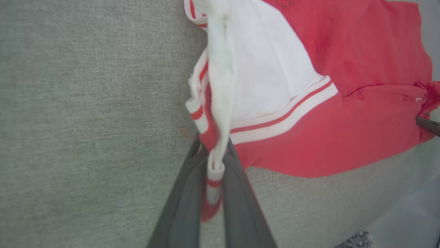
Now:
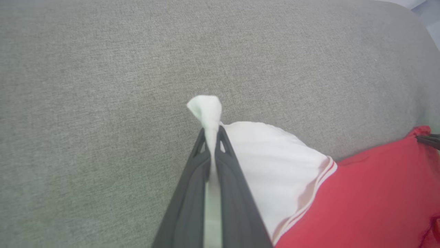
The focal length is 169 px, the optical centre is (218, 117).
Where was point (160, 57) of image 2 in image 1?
out of view
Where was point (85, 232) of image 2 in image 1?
out of view
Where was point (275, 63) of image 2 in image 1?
out of view
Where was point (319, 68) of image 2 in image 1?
out of view
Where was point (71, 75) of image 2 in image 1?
out of view
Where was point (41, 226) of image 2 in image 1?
out of view
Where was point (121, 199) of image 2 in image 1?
out of view
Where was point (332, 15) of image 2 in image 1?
out of view
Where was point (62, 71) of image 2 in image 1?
out of view
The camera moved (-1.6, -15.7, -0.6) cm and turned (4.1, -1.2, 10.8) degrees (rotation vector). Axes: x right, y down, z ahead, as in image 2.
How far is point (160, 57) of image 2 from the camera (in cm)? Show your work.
In image 1: out of view, so can't triangulate
Depth by eye ≈ 17.6 cm
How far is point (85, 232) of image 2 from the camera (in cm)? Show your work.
In image 1: out of view, so can't triangulate
Depth by eye ≈ 12.2 cm
